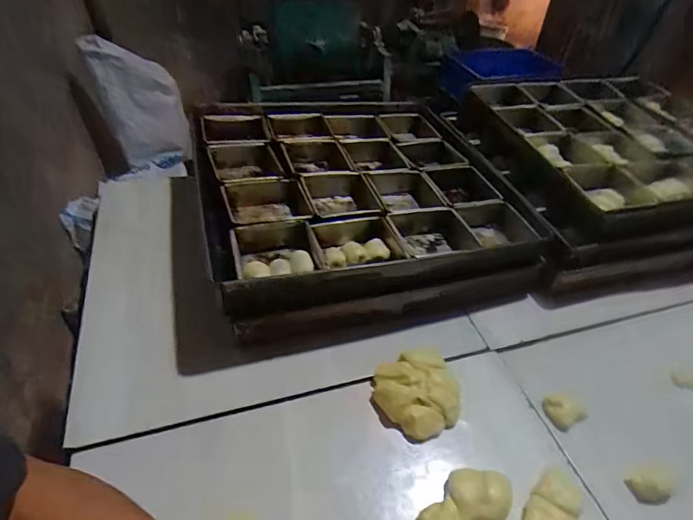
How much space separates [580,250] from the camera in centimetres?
60.3

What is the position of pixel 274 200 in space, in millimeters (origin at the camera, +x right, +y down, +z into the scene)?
(-109, -91, 673)

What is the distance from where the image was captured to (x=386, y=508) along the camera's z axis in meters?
0.41

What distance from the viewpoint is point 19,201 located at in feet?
4.55

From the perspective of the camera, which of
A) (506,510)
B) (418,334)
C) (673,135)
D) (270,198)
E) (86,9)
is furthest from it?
(86,9)

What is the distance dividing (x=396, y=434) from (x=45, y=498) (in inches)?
12.20

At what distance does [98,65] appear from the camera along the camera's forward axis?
5.912 ft

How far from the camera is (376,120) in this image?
2.855 feet

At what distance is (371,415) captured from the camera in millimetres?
473

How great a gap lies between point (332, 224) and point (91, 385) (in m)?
0.39

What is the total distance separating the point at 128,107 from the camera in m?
1.83

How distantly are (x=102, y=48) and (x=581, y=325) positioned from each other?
6.576 ft

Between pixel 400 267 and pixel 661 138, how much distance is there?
65.6 centimetres

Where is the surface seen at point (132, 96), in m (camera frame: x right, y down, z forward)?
(-0.859, -0.655, 1.806)

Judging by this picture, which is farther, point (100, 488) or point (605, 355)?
point (605, 355)

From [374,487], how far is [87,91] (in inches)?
80.54

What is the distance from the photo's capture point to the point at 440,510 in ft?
1.29

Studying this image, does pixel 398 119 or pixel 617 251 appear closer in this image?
pixel 617 251

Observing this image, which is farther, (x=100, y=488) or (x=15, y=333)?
(x=15, y=333)

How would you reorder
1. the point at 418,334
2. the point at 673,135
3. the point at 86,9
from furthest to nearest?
1. the point at 86,9
2. the point at 673,135
3. the point at 418,334

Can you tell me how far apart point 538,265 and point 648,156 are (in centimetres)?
34.1

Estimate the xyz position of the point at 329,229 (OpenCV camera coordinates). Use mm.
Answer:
(-22, -41, 584)

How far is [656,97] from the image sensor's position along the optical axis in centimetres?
86.2
